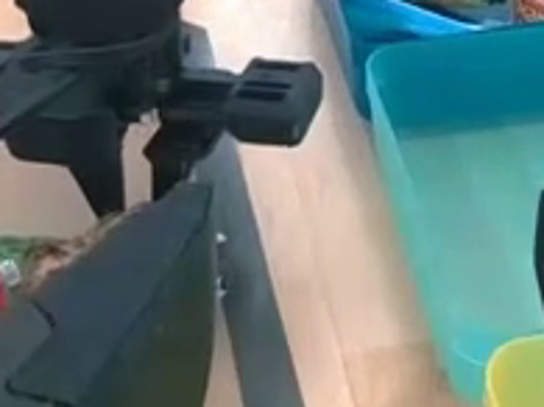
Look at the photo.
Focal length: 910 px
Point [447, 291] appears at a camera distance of 45.2 cm.
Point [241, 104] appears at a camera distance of 39.7 cm.
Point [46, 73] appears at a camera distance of 34.8 cm.
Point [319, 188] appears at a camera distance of 50.4 cm.
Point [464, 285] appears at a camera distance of 45.4 cm.
